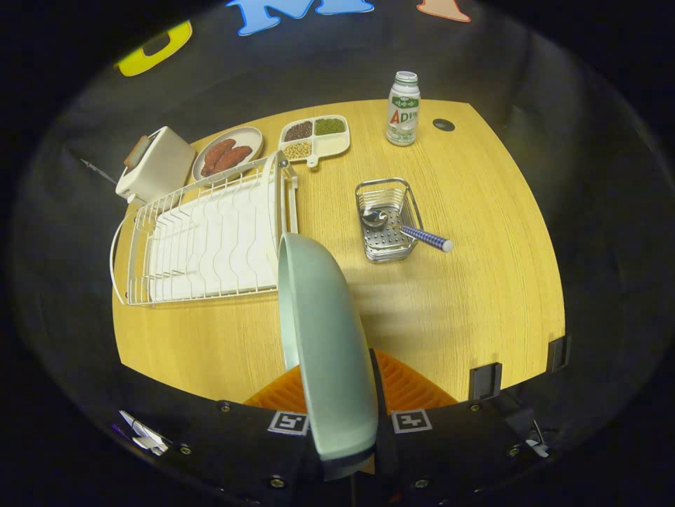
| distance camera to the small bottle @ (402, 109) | 31.0cm |
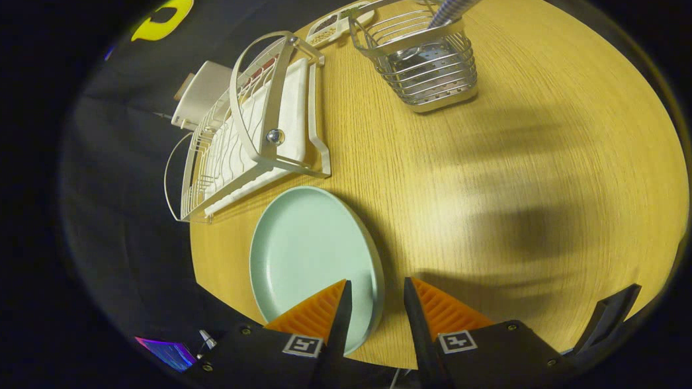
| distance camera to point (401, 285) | 15.2cm |
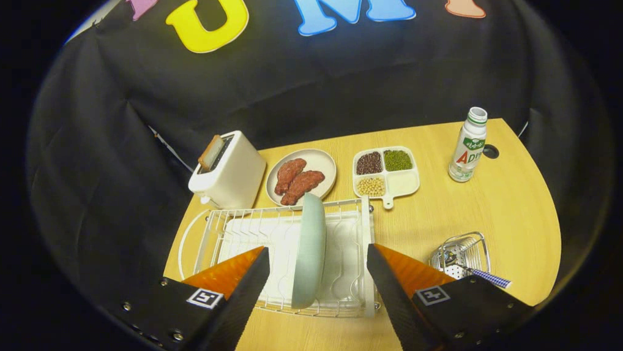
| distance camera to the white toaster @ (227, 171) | 45.5cm |
